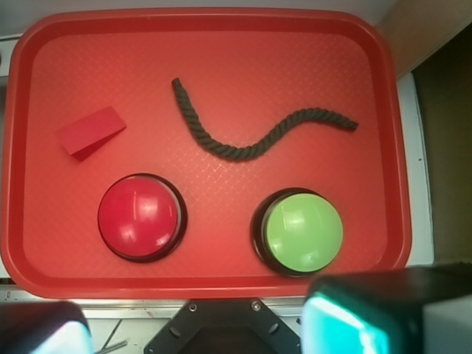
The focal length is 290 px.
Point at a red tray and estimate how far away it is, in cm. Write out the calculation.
Pixel: (197, 53)
Edges: (3, 154), (403, 154)
Apparent span = 403 - 3 = 400 px
Physical span ≈ 40.9 cm
Depth = focal length × physical span / apparent span = 290 × 40.9 / 400 = 29.7 cm
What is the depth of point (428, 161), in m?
0.313
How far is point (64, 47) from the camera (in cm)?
31.1
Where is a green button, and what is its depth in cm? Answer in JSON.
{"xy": [302, 231], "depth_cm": 26.5}
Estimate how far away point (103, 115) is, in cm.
29.8
